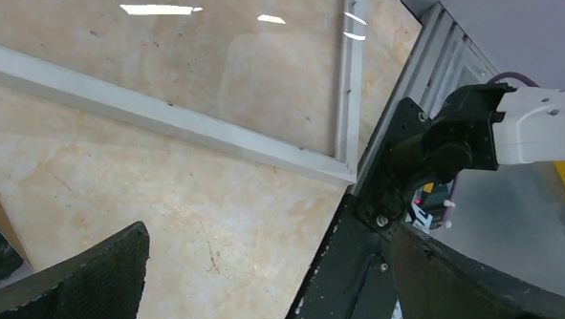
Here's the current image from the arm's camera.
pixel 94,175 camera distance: 34 centimetres
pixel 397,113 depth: 55 centimetres
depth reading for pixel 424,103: 60 centimetres
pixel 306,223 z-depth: 44 centimetres
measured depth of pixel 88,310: 9 centimetres
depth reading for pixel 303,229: 44 centimetres
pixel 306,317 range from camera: 41 centimetres
